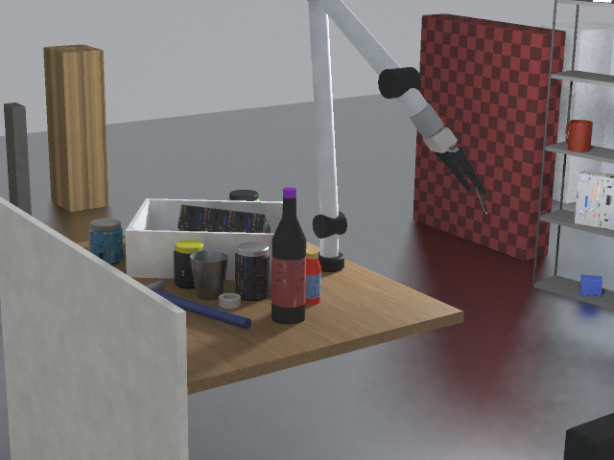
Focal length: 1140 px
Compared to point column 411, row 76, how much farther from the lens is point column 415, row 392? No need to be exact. about 1.3 m
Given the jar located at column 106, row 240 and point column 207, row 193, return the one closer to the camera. the jar located at column 106, row 240
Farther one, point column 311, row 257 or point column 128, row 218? point column 128, row 218
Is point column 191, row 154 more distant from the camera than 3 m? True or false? true
